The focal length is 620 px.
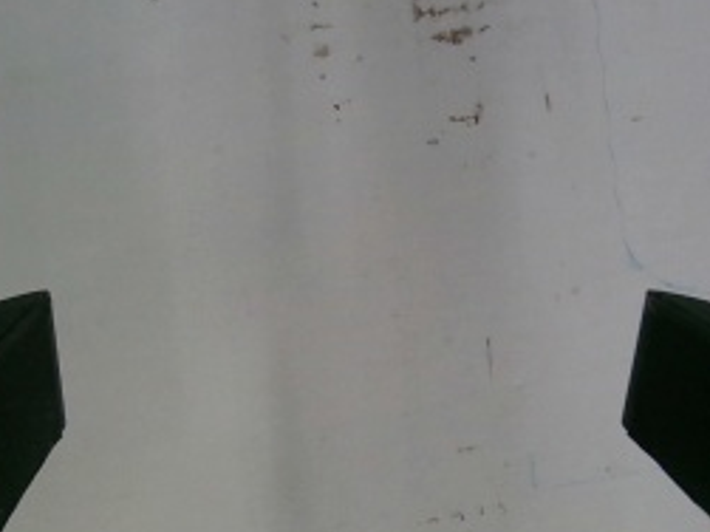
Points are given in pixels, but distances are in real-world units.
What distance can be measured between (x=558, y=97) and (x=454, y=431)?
14.5cm

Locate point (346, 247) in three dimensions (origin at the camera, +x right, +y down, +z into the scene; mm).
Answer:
(-4, -7, 250)

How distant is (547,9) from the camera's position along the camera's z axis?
0.869 feet

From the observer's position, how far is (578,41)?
26.8cm

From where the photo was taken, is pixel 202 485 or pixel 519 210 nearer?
pixel 202 485

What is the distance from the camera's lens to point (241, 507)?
241 millimetres

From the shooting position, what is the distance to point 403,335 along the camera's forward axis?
0.832ft

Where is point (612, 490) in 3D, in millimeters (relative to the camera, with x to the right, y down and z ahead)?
(108, 95, 270)

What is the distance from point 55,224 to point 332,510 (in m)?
0.159

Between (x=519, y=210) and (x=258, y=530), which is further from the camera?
(x=519, y=210)

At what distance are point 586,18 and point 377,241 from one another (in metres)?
0.128

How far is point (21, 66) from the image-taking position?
226 mm

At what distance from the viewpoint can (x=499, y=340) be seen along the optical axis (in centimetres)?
26.1

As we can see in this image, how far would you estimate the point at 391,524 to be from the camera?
0.826ft

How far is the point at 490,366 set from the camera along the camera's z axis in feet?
0.854

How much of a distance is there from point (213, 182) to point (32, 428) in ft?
0.550

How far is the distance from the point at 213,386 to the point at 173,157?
0.092 m

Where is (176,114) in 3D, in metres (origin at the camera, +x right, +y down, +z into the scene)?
(-0.071, -0.060, 0.237)

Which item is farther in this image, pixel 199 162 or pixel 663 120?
pixel 663 120

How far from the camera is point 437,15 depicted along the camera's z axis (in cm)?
25.6
